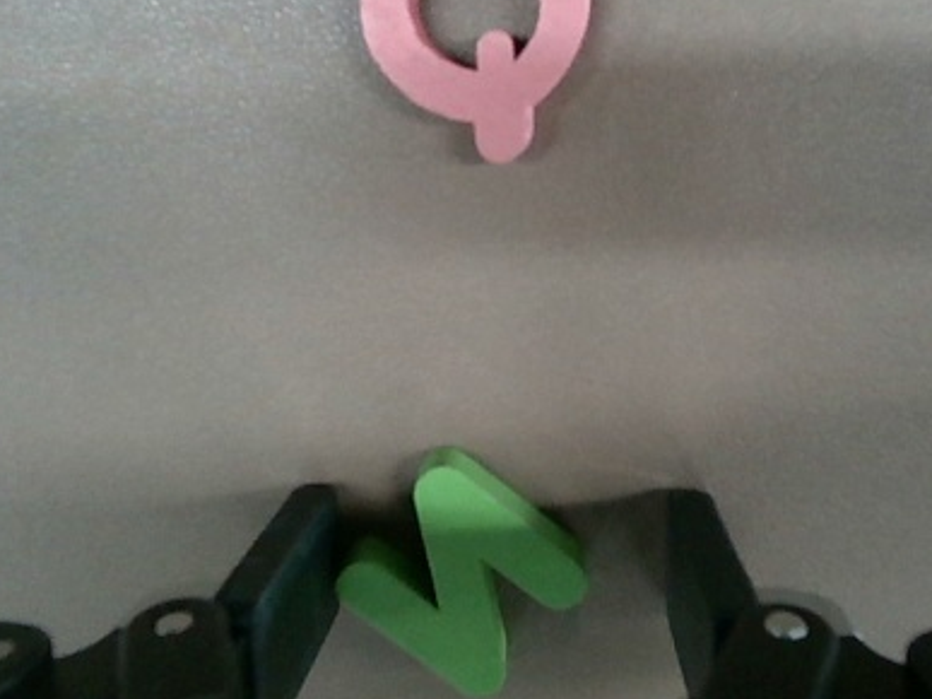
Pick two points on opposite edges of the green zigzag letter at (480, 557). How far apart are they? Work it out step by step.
True size ≈ 3.1 cm
Edges: (407, 652), (526, 500)
Apparent size = √((526 - 407)² + (652 - 500)²) = 193 px
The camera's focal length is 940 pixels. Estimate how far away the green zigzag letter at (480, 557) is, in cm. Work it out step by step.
Distance = focal length × true size / apparent size = 940 × 3.1 / 193 = 15.1 cm
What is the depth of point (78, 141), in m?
0.14
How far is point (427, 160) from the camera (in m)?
0.14
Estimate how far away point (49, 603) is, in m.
0.16
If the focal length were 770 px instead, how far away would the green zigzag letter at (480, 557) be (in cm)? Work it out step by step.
Distance = focal length × true size / apparent size = 770 × 3.1 / 193 = 12.4 cm
